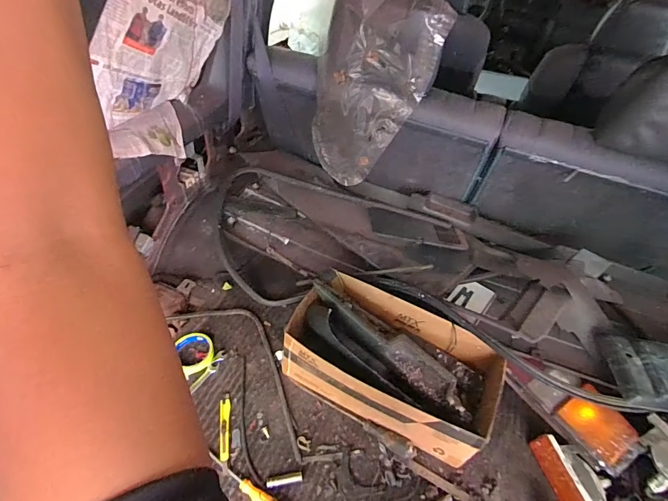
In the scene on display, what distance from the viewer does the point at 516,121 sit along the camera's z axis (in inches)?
32.44

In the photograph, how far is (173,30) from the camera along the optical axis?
0.75 meters

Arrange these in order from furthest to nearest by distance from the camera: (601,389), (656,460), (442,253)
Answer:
(442,253) → (601,389) → (656,460)

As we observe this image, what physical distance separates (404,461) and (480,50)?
5.431ft

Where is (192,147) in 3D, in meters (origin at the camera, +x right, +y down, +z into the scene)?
(-0.386, -0.281, 1.051)

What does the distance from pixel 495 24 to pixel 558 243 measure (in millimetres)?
1634

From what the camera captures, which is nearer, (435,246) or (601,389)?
(601,389)

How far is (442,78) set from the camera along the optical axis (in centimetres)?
175.1

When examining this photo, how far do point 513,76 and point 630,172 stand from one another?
1.73 m

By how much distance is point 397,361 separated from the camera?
78.0 cm

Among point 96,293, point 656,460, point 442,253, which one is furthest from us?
point 442,253

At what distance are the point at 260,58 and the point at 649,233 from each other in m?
1.06

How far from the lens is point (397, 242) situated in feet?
3.31

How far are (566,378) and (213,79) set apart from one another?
107.2 centimetres

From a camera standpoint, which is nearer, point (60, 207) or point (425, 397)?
point (60, 207)

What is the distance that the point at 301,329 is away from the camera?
2.610ft

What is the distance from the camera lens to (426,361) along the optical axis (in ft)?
2.52

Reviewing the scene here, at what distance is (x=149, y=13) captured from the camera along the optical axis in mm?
694

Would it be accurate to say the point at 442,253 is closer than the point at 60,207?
No

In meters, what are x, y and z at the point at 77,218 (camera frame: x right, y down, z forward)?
(-0.123, -0.015, 0.186)

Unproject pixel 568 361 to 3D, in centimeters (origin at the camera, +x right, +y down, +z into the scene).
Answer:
(50.4, 23.8, 82.9)

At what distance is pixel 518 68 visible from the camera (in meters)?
2.19

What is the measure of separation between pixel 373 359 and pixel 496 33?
2.10 m
